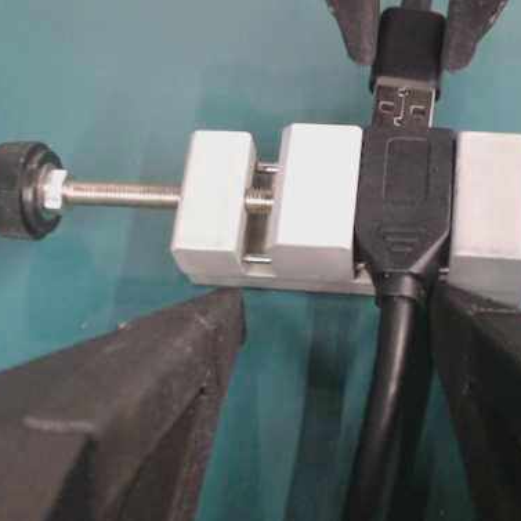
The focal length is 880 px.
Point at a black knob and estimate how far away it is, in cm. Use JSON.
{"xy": [17, 166], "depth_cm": 15.1}
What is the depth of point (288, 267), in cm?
14.8
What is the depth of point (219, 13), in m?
0.196
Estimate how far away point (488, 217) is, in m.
0.136
